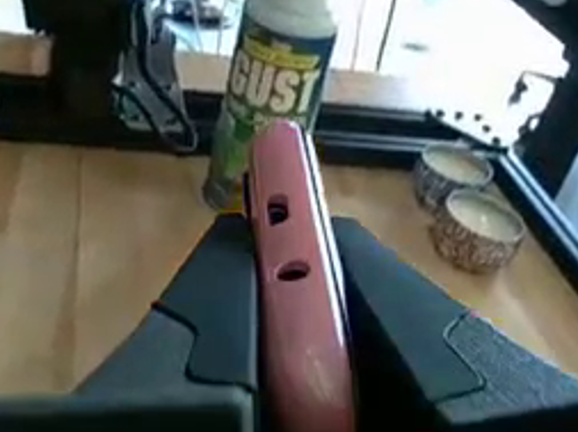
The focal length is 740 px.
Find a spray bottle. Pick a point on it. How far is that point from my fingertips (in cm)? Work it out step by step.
Where the fingertips would meet: pixel (305, 251), depth ≈ 10.9 cm
Spray bottle: pixel (286, 30), depth ≈ 47.0 cm
Ahead = object depth − fingertip depth = 47.0 − 10.9 = 36.1 cm
Right of the fingertips ≈ 2.3 cm
Down from the fingertips ≈ -7.8 cm
Straight-line distance = √(ahead² + right² + down²) = √(36.1² + 2.3² + (-7.8)²) = 37.0 cm
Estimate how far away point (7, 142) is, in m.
0.569
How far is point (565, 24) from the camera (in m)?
1.206
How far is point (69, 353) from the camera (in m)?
0.411
